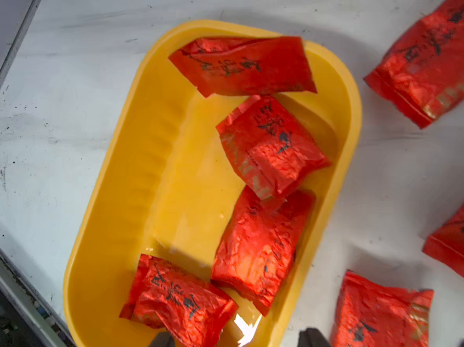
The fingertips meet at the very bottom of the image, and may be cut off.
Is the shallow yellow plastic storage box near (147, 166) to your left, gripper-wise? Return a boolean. True
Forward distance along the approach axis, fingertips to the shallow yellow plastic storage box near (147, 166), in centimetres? About 15.9 centimetres
